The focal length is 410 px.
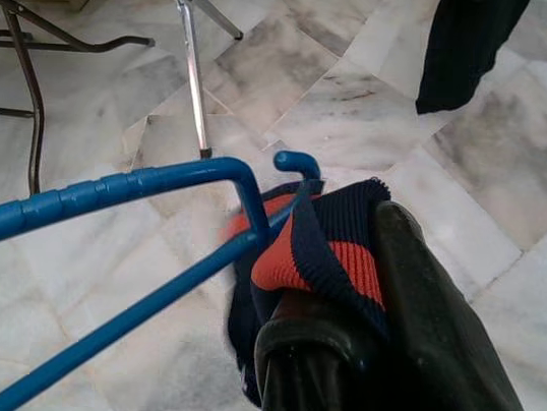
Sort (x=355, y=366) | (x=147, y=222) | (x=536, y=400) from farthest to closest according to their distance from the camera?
(x=147, y=222)
(x=536, y=400)
(x=355, y=366)

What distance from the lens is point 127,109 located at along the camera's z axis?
1138mm

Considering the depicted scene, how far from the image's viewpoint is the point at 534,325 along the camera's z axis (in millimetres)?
717

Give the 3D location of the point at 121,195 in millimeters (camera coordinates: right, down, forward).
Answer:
(-58, -4, 158)

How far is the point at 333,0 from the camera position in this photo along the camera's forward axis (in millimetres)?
1256

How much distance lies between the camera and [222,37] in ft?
4.073

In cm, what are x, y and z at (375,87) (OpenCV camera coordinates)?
(26.6, -30.6, 104.3)

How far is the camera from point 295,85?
1088 mm

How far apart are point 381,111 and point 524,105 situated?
337 mm

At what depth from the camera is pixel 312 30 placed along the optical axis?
1.197 m

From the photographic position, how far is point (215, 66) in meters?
1.176

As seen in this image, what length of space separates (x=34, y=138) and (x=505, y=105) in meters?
1.120

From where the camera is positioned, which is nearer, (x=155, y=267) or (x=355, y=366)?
(x=355, y=366)

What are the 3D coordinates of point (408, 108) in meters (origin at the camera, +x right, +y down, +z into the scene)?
(0.334, -0.241, 0.992)

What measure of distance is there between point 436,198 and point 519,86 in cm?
39.8

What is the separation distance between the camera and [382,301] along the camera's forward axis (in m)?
0.061

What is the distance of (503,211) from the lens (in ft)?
2.710

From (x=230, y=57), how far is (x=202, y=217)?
0.528 metres

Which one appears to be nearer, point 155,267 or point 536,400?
point 536,400

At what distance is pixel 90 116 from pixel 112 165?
0.203 meters

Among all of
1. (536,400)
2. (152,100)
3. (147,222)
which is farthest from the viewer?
(152,100)

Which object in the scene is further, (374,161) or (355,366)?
(374,161)

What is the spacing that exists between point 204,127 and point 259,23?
1.593ft
